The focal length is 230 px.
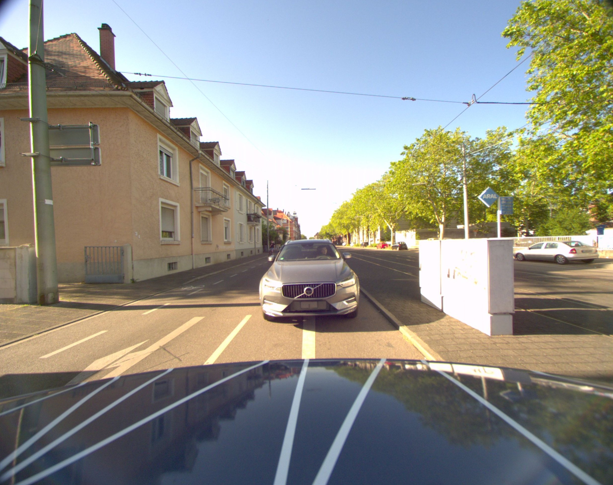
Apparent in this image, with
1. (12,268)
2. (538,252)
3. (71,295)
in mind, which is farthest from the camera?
(538,252)

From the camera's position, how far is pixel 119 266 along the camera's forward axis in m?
9.10

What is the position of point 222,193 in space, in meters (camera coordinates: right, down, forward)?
(-7.10, -4.12, 19.17)

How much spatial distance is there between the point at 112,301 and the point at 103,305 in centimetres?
50

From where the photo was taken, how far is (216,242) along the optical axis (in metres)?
17.7

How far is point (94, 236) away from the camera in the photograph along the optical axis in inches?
365

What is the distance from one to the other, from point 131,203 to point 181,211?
12.2 feet

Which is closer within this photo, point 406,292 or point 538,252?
point 406,292

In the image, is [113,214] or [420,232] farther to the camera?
[420,232]

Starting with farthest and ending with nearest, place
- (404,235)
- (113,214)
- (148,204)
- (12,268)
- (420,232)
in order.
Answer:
(404,235) → (420,232) → (148,204) → (113,214) → (12,268)

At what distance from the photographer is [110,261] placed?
9.29 meters

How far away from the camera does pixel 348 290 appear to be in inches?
160

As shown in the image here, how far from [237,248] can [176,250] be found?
34.3 ft

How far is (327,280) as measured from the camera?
159 inches

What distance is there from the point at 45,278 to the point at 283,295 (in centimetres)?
667

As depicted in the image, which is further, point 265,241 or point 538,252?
point 265,241

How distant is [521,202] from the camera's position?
137 ft

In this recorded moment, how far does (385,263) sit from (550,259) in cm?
1030

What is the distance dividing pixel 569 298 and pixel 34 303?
13705 millimetres

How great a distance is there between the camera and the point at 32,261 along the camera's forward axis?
5.94 m

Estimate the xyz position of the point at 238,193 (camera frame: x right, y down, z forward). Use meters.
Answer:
(-7.02, -5.02, 23.43)

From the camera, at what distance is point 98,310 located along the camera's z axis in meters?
6.23

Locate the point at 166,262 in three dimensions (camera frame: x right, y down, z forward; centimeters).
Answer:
(-707, 101, 1143)
